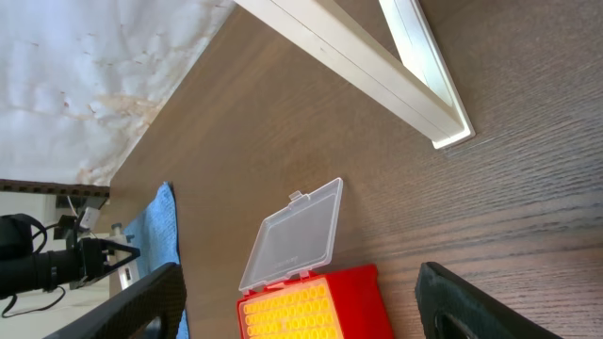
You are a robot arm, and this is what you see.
Q1. How far is the white stand leg at x=313, y=22 beyond where the jaws currently end, along the gripper axis (millimetres)? Just the number.
A1. 70

Q2. How do I reposition the tool tip sideways and up or down so it's aimed at the white stand leg at x=313, y=22 (millimetres)? Just the number. Use signs: + is right and down.
A2. (4, -68)

